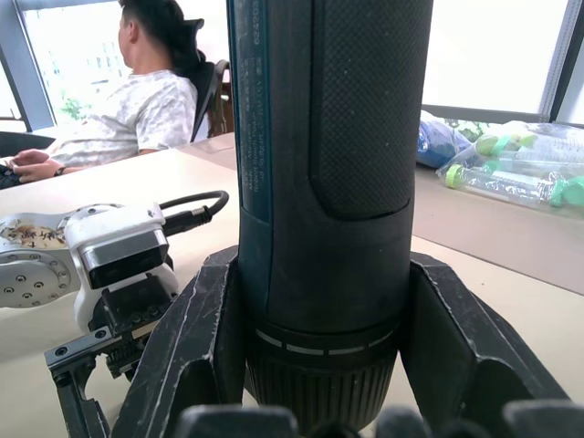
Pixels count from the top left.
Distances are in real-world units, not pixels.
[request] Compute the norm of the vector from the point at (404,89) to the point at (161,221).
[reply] 14.9 centimetres
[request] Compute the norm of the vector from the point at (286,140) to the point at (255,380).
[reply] 5.8 centimetres
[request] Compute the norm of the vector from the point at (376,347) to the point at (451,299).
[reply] 1.9 centimetres
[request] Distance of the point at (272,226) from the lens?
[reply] 6.6 centimetres
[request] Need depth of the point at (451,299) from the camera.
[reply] 6.7 centimetres
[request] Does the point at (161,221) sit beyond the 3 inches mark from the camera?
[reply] yes
